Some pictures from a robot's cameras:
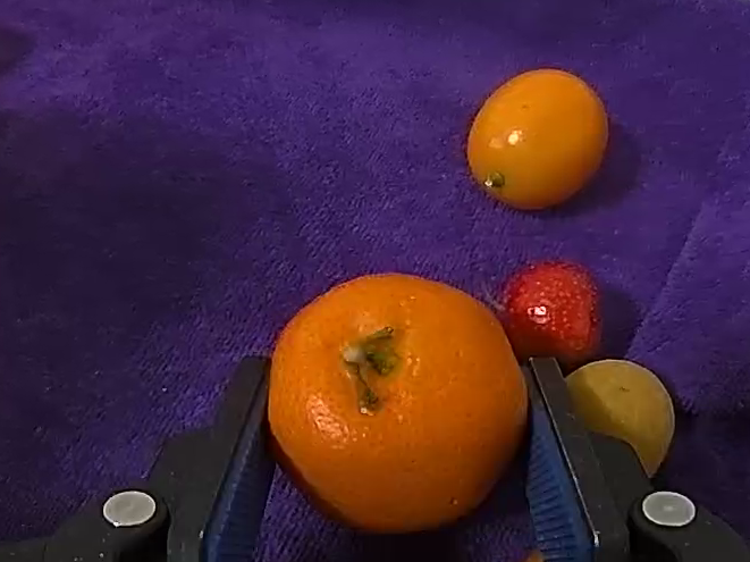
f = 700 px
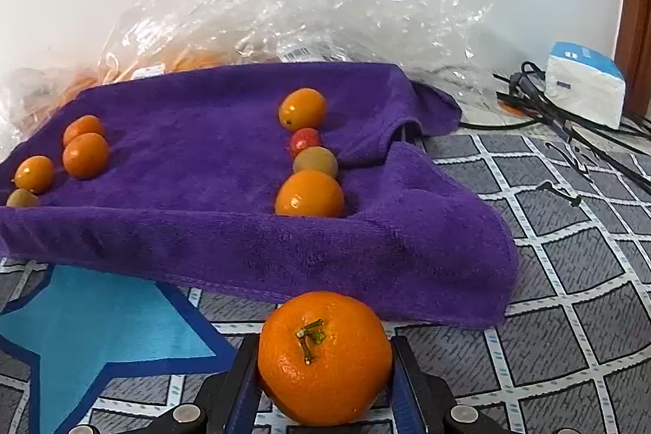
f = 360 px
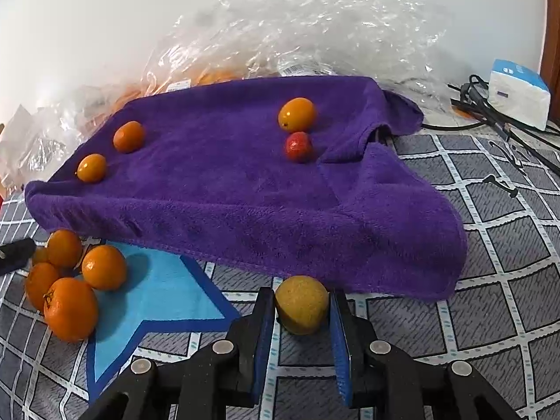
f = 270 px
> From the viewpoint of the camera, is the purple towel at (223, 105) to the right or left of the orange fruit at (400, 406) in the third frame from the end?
Left
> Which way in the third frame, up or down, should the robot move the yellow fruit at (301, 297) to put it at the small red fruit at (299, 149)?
Up
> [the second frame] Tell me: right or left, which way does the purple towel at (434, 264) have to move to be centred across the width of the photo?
Left
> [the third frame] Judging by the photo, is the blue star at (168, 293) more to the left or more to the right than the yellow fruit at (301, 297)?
Left
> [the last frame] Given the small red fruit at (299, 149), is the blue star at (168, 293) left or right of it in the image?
Left
